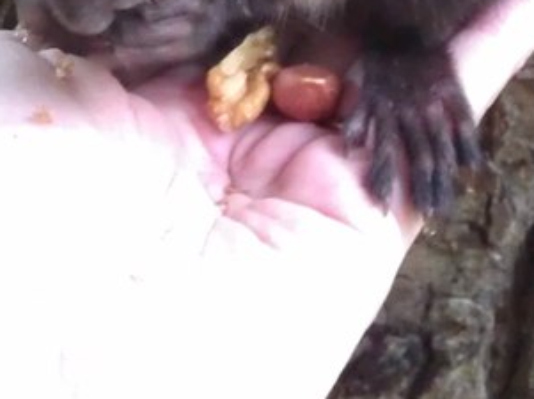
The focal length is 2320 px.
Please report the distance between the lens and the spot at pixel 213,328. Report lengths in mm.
459 mm

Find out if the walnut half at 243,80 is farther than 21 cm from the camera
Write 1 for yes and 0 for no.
1

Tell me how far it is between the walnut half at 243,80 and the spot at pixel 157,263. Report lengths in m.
0.059 m

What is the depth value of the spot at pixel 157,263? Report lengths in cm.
46.9 cm

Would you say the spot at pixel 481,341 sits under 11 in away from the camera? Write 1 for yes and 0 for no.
0

